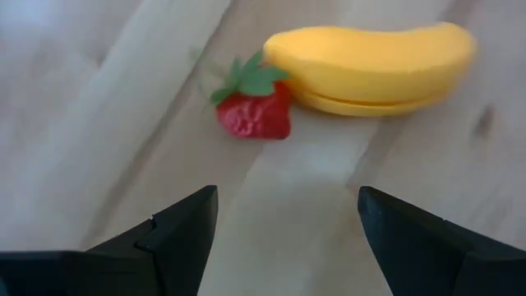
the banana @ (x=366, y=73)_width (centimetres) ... 3.5
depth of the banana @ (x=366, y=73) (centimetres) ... 10.4
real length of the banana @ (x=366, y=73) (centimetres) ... 7.7
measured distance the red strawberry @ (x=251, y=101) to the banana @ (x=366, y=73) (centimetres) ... 4.6
